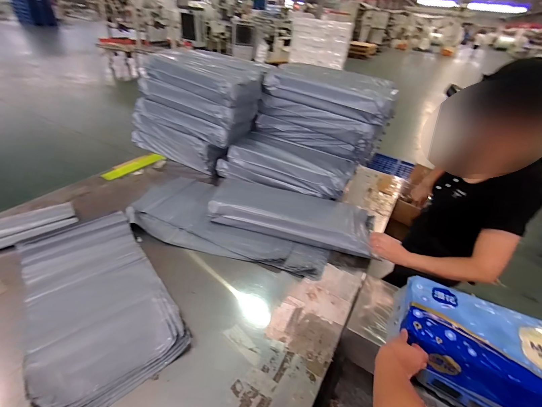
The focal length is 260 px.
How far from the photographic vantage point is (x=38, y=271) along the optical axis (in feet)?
2.902

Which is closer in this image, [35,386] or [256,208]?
[35,386]

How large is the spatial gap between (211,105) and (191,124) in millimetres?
212

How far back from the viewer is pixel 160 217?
116.5 cm

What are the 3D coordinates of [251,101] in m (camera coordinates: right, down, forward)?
(-0.102, -0.541, 1.388)

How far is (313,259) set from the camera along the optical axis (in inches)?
41.68

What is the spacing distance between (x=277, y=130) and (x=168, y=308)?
105.2 cm

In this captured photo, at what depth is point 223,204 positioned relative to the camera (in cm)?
113.2

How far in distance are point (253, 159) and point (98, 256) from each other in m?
0.792

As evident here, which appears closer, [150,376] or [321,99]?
[150,376]

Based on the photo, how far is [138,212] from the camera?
1.166 m

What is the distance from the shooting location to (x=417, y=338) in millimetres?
644

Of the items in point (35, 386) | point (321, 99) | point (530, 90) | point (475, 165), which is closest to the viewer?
point (35, 386)

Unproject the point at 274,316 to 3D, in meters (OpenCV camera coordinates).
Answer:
(0.011, 0.367, 0.857)

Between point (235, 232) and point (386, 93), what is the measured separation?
92.0 centimetres

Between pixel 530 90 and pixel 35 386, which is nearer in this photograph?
pixel 35 386

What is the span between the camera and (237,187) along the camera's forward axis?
1250 millimetres

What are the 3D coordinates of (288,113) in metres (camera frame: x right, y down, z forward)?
(0.096, -0.478, 1.401)

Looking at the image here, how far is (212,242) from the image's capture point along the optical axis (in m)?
1.098

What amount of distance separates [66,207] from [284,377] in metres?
1.062

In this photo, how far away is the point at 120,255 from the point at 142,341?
361mm

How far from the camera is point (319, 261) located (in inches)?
41.42

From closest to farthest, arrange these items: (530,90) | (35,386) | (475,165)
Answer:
(35,386)
(530,90)
(475,165)
